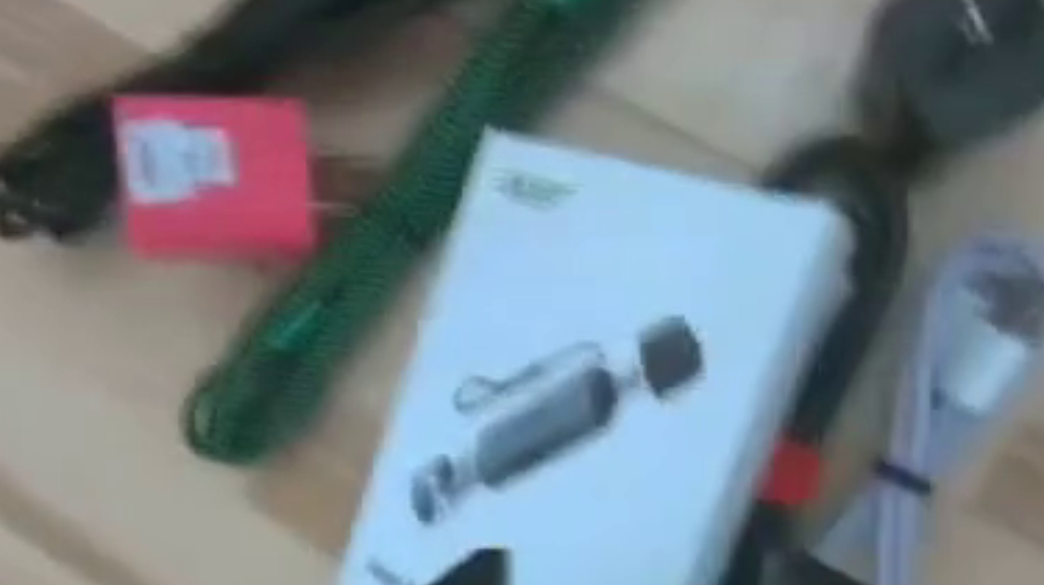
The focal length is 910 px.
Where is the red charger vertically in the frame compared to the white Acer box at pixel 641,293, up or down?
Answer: up
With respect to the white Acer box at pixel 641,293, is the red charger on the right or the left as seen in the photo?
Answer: left
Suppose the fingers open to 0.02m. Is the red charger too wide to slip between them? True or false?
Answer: True
